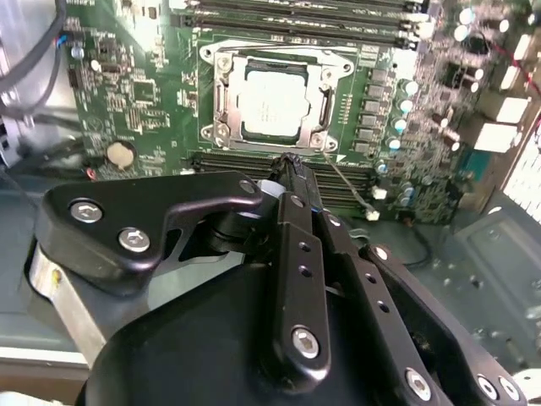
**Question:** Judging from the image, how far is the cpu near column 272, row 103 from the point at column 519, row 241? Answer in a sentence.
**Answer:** The real-world distance between the cpu near column 272, row 103 and the point at column 519, row 241 is approximately 7.1 inches.

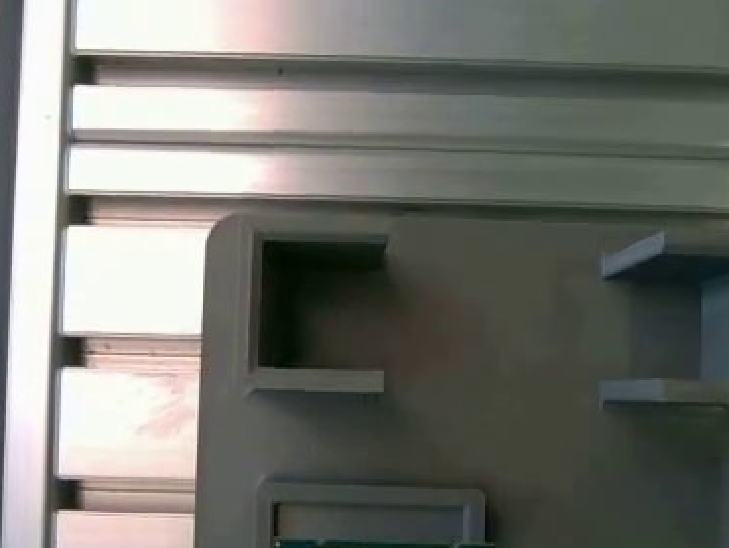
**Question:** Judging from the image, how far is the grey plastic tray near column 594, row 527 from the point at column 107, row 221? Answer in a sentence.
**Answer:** The real-world distance between the grey plastic tray near column 594, row 527 and the point at column 107, row 221 is approximately 6.2 inches.

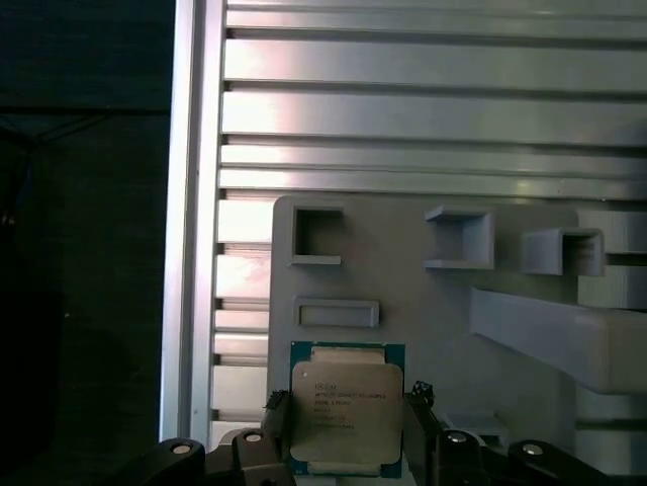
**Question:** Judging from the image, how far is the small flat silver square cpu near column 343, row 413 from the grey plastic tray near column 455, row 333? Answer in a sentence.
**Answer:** The real-world distance between the small flat silver square cpu near column 343, row 413 and the grey plastic tray near column 455, row 333 is approximately 6.0 inches.

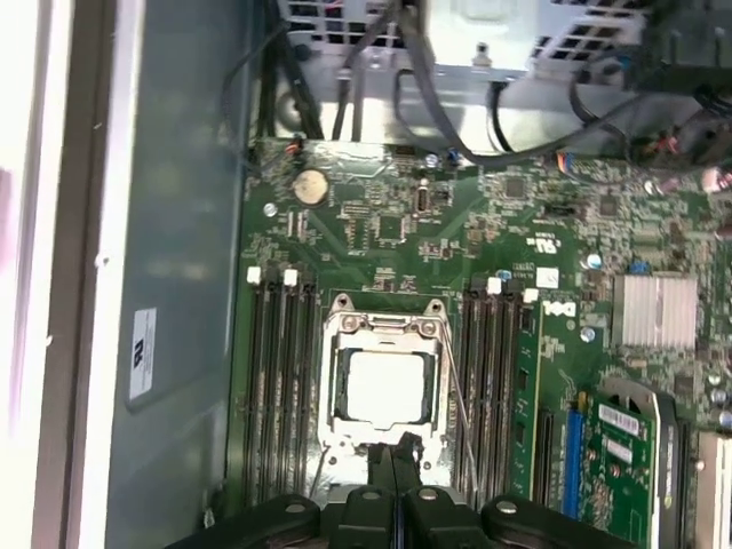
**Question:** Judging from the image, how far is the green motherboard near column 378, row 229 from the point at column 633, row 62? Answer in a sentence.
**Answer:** The real-world distance between the green motherboard near column 378, row 229 and the point at column 633, row 62 is approximately 6.3 inches.

